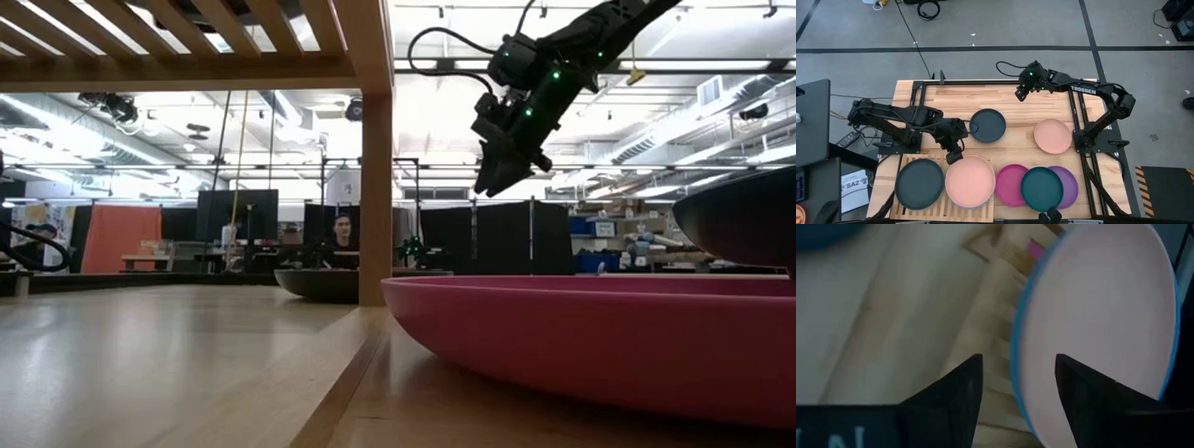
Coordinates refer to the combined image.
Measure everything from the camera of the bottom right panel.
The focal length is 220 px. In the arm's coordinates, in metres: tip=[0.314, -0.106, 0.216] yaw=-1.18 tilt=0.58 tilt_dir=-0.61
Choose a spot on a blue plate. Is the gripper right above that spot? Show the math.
Blue plate: pixel (1017, 350)
Where the gripper would land: (932, 335)
Error right in the image ~ 0.011 m
Error up in the image ~ 0.004 m
Image right, in the arm's axes = (cos(yaw), sin(yaw)) = (cos(-1.18), sin(-1.18)) = (0.381, -0.925)
Image up, in the arm's axes = (-sin(yaw), cos(yaw)) = (0.925, 0.381)
Move = error right * image right + error up * image up = 0.011 * (0.381, -0.925) + 0.004 * (0.925, 0.381) = (0.008, -0.009) m
Goal = tip + move = (0.314, -0.106) + (0.008, -0.009) = (0.322, -0.115) m
Distance to move = sqrt(0.008**2 + (-0.009)**2) = 0.012 m
Lined up (within 0.02 m)? 0.012 < 0.02, so yes
